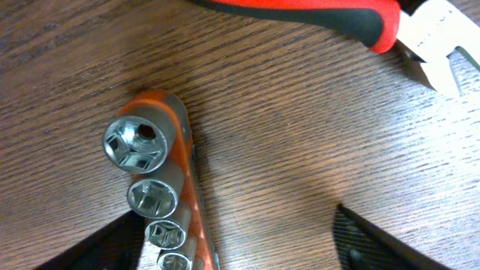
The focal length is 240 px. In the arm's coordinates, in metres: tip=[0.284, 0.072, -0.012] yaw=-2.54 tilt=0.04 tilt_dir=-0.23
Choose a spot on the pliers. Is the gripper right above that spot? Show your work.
Pliers: pixel (430, 31)
Where the gripper would land: (238, 219)
Offset right in the image ~ 0.047 m
Offset up in the image ~ 0.070 m
Image right, in the arm's axes = (cos(yaw), sin(yaw)) = (cos(-2.54), sin(-2.54)) = (-0.824, -0.566)
Image up, in the arm's axes = (-sin(yaw), cos(yaw)) = (0.566, -0.824)
Move = offset right * image right + offset up * image up = 0.047 * (-0.824, -0.566) + 0.070 * (0.566, -0.824) = (0.001, -0.084) m
Target = tip + move = (0.284, 0.072) + (0.001, -0.084) = (0.285, -0.012) m
Length of the move = sqrt(0.001**2 + (-0.084)**2) = 0.084 m
Lined up (within 0.02 m)? 0.084 >= 0.02, so no
